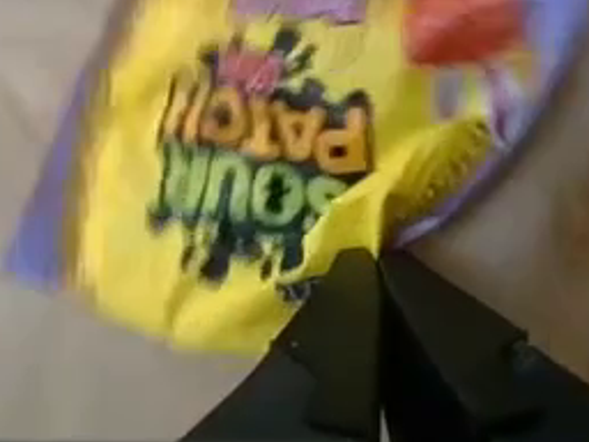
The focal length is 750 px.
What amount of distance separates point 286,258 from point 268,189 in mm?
11

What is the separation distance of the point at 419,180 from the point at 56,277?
0.074m

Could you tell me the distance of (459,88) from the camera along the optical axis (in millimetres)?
109

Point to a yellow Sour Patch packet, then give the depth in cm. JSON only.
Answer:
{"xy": [245, 164], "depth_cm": 11.9}

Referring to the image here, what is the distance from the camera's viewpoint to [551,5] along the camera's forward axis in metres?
0.106

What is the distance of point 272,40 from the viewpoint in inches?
4.67

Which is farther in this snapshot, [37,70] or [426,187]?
[37,70]

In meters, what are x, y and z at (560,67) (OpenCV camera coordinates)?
(0.039, -0.022, 0.107)

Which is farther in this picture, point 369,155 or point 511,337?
point 369,155

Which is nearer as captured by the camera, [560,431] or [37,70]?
[560,431]

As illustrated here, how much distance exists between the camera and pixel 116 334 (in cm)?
13.9

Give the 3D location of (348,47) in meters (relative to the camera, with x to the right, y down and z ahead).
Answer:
(0.008, -0.027, 0.113)

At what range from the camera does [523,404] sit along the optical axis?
0.063 meters

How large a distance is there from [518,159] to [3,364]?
0.104m

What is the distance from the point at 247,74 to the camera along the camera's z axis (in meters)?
0.119

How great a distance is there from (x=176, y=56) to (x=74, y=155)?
30 millimetres

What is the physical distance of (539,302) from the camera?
0.115 meters

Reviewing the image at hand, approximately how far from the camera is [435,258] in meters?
0.120
